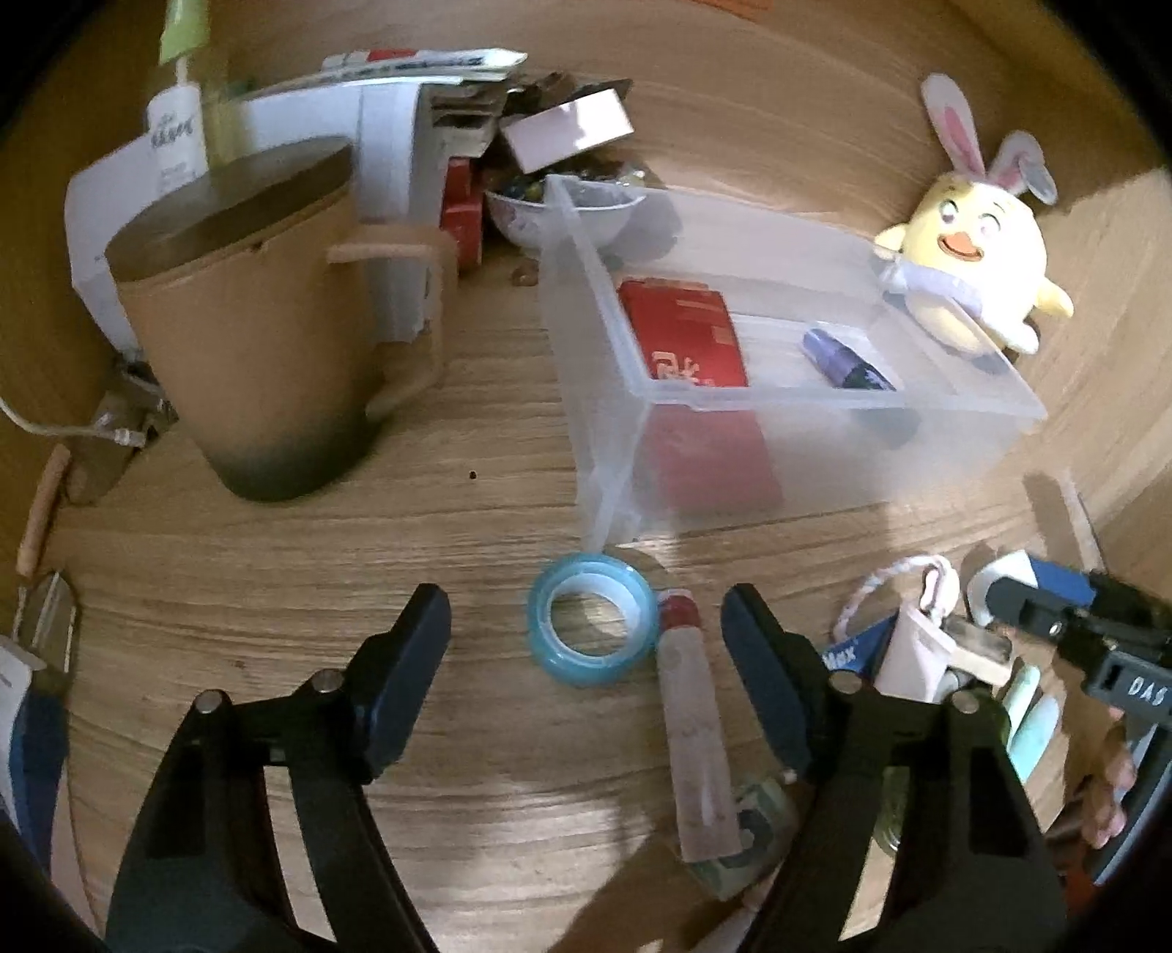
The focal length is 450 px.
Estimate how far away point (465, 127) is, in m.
0.17
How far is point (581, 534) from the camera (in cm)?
15.8
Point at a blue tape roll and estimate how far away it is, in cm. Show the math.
Position in the image: (584, 574)
Endpoints: (527, 619), (658, 619)
Apparent size = 658 - 527 = 131 px
Actual size ≈ 3.8 cm
Distance = focal length × actual size / apparent size = 450 × 3.8 / 131 = 13.1 cm
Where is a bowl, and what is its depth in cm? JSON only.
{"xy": [604, 207], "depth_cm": 19.9}
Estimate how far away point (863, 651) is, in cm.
12.8
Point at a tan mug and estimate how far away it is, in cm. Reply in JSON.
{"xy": [242, 282], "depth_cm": 8.1}
